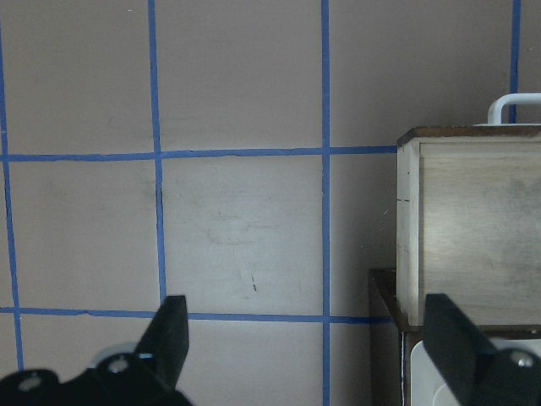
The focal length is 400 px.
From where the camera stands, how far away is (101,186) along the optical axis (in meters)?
0.58

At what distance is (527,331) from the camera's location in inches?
13.00

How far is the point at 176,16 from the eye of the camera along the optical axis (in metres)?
0.55

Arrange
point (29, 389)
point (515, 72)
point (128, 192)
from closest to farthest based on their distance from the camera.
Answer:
point (29, 389) < point (515, 72) < point (128, 192)

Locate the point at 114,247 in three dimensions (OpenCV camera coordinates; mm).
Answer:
(-241, 67, 585)

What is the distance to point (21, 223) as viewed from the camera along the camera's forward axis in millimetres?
598

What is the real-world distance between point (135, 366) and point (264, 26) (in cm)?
51.6

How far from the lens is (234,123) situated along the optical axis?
1.802 ft

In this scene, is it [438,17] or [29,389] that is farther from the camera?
[438,17]

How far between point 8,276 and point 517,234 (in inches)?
27.44

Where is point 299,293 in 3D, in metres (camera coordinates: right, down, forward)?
(0.031, 0.129, 0.560)

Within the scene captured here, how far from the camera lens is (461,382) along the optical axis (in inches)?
4.45

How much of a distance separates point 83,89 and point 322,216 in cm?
38.9

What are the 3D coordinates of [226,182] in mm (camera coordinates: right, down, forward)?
(-72, -28, 558)

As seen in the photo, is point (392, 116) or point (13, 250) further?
point (13, 250)

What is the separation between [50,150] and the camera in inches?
22.92

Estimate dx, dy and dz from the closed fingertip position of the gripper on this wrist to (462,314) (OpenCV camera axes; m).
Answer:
(0.047, -0.003, -0.035)

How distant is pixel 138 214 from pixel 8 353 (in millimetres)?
317

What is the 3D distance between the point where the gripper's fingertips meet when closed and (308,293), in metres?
0.41

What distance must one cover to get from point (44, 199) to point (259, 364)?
40.2 centimetres

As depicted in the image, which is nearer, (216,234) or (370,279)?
(370,279)

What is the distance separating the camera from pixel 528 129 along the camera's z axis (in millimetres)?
338

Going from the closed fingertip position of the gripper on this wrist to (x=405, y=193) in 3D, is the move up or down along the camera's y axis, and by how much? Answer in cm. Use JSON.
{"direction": "up", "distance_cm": 4.7}

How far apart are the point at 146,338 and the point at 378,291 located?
38.5 cm

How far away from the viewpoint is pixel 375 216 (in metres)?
0.54

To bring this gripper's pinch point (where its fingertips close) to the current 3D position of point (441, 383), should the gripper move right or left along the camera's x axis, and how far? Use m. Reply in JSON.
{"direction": "right", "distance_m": 0.127}

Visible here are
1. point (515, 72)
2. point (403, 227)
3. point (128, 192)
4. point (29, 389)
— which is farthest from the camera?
point (128, 192)
